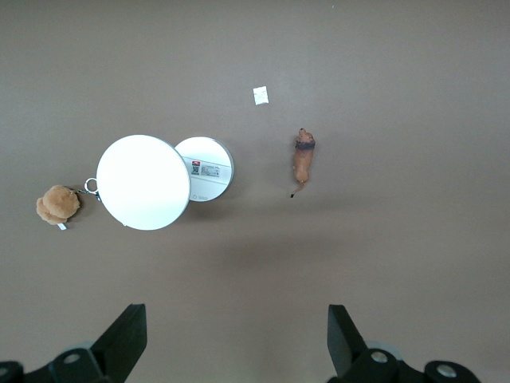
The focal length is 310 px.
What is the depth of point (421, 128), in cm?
55.9
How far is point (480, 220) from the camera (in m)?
0.584
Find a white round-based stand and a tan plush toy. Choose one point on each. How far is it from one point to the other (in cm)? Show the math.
White round-based stand: pixel (208, 159), depth ≈ 55.8 cm
Tan plush toy: pixel (59, 203), depth ≈ 57.8 cm
Gap across the image ≈ 29.6 cm
Depth gap = 57.8 − 55.8 = 2.0 cm
Straight-line distance = √(gap across the image² + depth gap²) = √(29.6² + 2.0²) = 29.7 cm
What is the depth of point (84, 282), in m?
0.644
